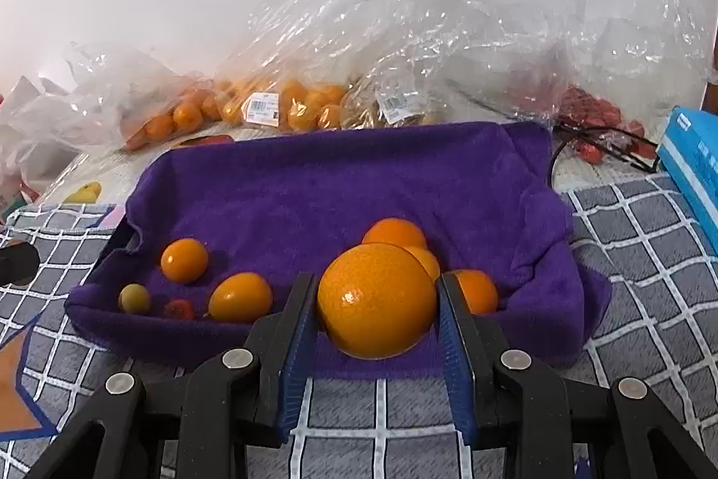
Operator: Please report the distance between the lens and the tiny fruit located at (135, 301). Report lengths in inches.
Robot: 9.0
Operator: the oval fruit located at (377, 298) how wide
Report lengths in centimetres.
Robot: 3.2
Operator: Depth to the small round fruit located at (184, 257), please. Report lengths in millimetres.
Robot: 256
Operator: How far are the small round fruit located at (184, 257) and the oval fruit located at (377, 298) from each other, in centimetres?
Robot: 20.8
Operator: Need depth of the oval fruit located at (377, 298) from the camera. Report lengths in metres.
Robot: 0.101
